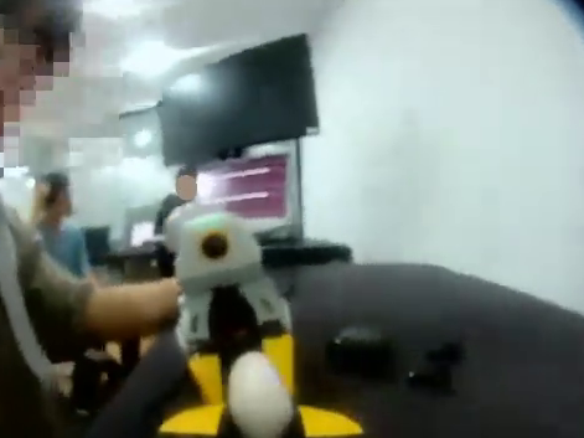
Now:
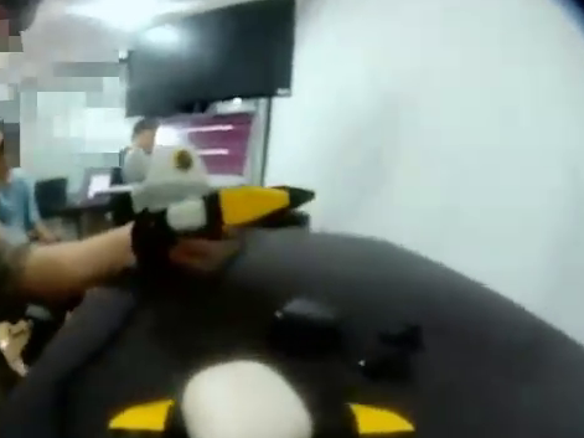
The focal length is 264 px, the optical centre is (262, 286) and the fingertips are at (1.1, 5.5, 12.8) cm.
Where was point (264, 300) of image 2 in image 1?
[320, 330]
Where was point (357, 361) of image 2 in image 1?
[404, 377]
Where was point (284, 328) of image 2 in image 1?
[338, 352]
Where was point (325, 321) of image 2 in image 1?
[377, 343]
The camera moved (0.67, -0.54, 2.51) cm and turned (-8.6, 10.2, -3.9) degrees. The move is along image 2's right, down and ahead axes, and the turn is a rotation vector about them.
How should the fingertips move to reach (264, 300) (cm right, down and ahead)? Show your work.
In image 1: (320, 330)
Lens distortion: small
Corrected for the turn = (320, 330) rotated by (8.6, -10.2, 3.9) degrees = (270, 292)
Shift in y = 292 - 300 = -8 px, too small to triangulate
Depth ≈ 26.1 cm
Right of the camera = (x - centre x) * depth / focal length = (264 - 262) * 26.1 / 264 = 0.2 cm
Down from the camera = (y - centre y) * depth / focal length = (300 - 286) * 26.1 / 264 = 1.4 cm
From the fingertips = (right, down, depth) - fingertips = (0.2, 1.4, 26.1) - (1.1, 5.5, 12.8) = (-0.9, -4.1, 13.3) cm
Between the fingers? no
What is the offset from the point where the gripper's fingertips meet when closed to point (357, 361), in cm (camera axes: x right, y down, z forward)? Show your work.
In image 1: (404, 377)
Lens distortion: too large to triangulate
Depth ≈ 17.2 cm
Right of the camera ≈ 6.8 cm
Down from the camera ≈ 5.3 cm
From the fingertips = (right, down, depth) - fingertips = (6.8, 5.3, 17.2) - (1.1, 5.5, 12.8) = (5.7, -0.2, 4.4) cm
Between the fingers? no
